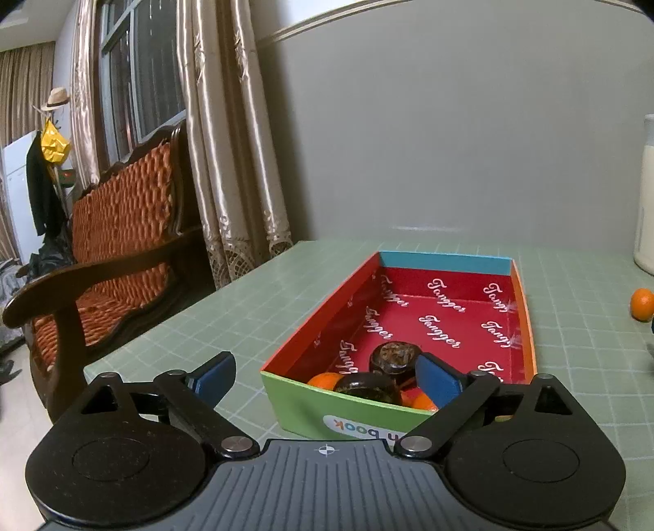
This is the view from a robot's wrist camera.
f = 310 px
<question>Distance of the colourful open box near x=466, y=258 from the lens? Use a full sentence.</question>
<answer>In camera coordinates, the colourful open box near x=466, y=258 has a depth of 32.9 cm.</answer>
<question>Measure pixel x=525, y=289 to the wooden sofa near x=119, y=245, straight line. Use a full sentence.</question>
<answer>The distance from pixel x=525, y=289 to the wooden sofa near x=119, y=245 is 128.2 cm.</answer>
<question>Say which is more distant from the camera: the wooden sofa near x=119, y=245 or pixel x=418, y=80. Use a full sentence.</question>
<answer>Ranking the wooden sofa near x=119, y=245 and pixel x=418, y=80 by depth, the farther comes out as the wooden sofa near x=119, y=245.</answer>
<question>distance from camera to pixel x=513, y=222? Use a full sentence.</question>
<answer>The camera is separated from pixel x=513, y=222 by 51.1 cm.</answer>
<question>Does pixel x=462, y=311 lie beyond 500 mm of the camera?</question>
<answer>nope</answer>
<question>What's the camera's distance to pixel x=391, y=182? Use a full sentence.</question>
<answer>From the lens, pixel x=391, y=182 is about 62.0 cm away.</answer>
